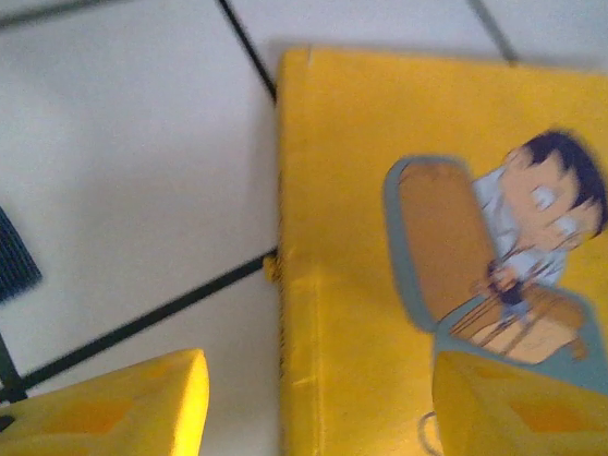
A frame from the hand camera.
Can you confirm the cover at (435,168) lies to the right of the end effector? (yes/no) Yes
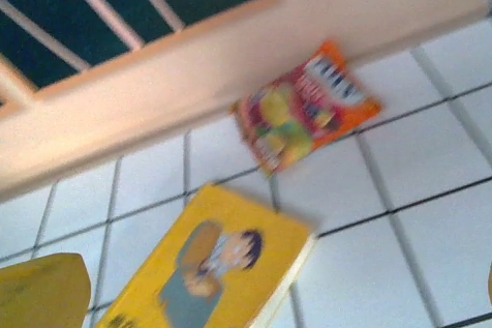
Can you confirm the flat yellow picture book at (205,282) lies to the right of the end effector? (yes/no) No
